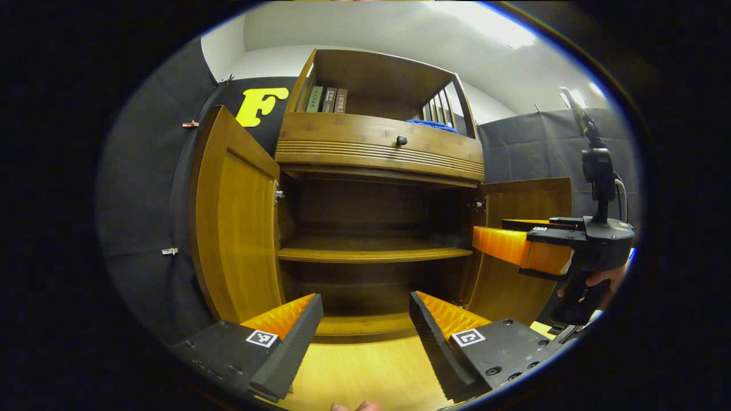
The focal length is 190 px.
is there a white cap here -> Nope
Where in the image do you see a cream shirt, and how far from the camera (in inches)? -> I don't see a cream shirt.
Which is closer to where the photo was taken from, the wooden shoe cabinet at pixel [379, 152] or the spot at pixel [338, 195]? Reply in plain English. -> Between the wooden shoe cabinet at pixel [379, 152] and the spot at pixel [338, 195], the one that comes first in depth is the wooden shoe cabinet at pixel [379, 152].
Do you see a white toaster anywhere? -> Nope
